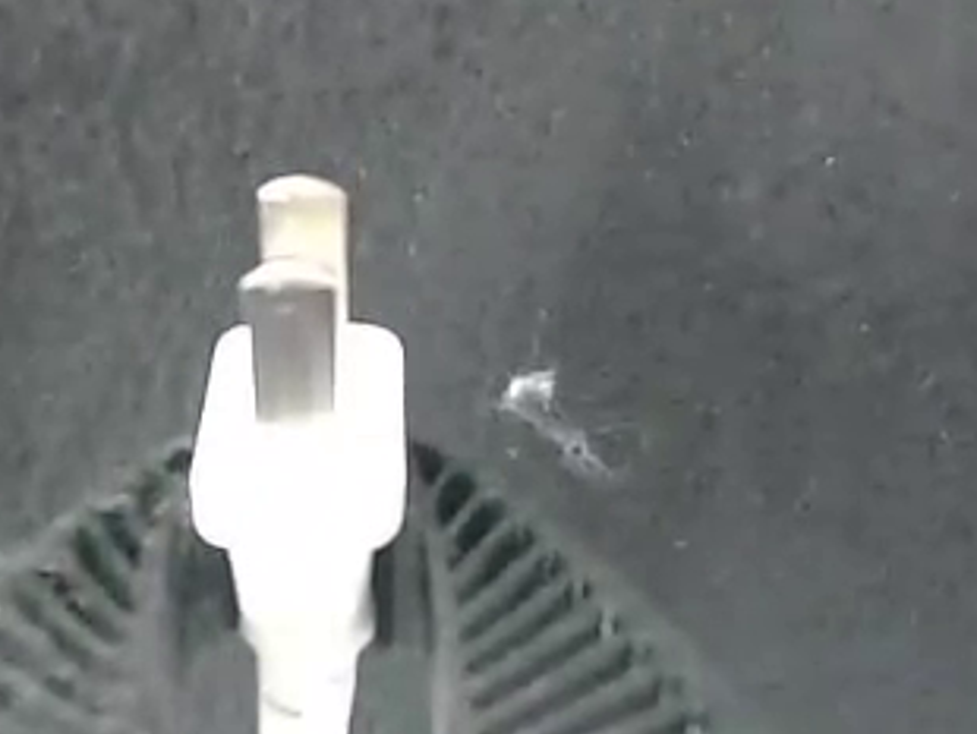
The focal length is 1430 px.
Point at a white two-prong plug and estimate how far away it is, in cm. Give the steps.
Pixel: (297, 474)
Endpoints: (194, 471), (403, 505)
Size in the image = sqrt((403 - 194)^2 + (505 - 471)^2) = 212 px
Actual size ≈ 1.7 cm
Distance from the camera = focal length * actual size / size in the image = 1430 * 1.7 / 212 = 11.5 cm
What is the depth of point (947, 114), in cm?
18.1
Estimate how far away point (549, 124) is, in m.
0.178
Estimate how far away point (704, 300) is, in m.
0.178
